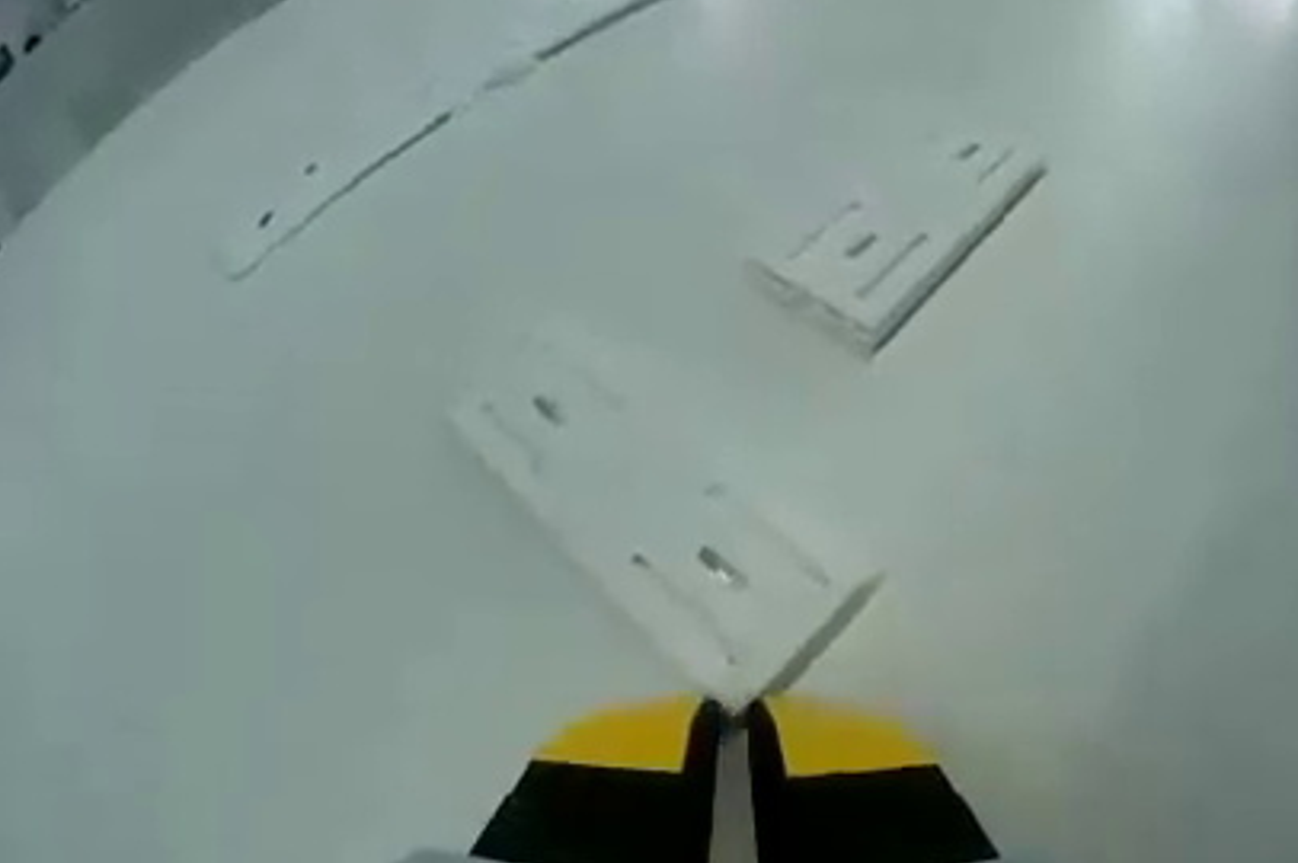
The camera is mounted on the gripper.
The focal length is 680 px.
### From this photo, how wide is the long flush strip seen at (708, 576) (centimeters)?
Around 3.5 centimeters, I'd say.

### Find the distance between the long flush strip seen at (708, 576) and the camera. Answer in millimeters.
About 140 millimeters.

